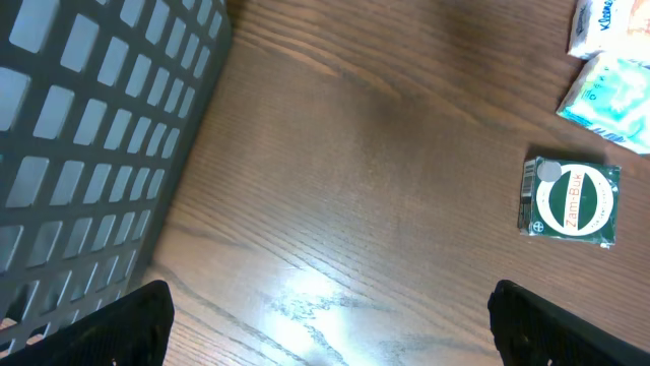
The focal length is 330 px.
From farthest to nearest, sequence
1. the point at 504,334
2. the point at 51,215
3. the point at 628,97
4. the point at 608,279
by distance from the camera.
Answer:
the point at 608,279 → the point at 628,97 → the point at 51,215 → the point at 504,334

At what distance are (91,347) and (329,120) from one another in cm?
26.6

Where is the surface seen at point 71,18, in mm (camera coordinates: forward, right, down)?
(148, -116, -75)

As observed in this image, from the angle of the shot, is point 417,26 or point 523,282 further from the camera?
point 417,26

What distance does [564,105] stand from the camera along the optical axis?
0.272m

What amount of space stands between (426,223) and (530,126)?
0.407ft

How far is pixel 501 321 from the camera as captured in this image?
0.294 ft

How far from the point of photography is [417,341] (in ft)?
0.949

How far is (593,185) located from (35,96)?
14.03 inches

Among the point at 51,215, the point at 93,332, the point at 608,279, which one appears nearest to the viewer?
the point at 93,332

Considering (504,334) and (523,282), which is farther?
(523,282)

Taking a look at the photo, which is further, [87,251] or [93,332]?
[87,251]

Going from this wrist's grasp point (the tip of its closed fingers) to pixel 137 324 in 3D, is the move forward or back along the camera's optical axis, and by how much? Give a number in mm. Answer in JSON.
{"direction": "back", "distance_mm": 17}

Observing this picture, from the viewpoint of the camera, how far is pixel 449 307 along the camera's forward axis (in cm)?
28.7

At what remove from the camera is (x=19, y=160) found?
14.6 centimetres

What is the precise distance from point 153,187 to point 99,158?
80mm

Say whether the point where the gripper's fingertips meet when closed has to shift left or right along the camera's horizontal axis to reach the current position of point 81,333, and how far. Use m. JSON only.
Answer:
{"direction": "left", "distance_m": 0.046}

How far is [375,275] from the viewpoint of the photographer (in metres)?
0.297

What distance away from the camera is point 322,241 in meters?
0.304

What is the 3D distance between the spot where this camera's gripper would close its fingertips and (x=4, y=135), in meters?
0.150

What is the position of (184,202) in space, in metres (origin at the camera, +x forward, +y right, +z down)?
(0.322, -0.140, 0.018)

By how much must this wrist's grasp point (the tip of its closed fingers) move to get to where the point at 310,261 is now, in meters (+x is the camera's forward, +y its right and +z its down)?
(0.209, -0.015, 0.038)

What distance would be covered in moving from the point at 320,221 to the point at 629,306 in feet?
0.873

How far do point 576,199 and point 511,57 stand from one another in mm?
134

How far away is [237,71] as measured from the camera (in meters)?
0.323

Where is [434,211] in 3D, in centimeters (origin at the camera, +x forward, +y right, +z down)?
(29.3, 9.5, 2.5)

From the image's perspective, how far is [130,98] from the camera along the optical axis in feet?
0.665
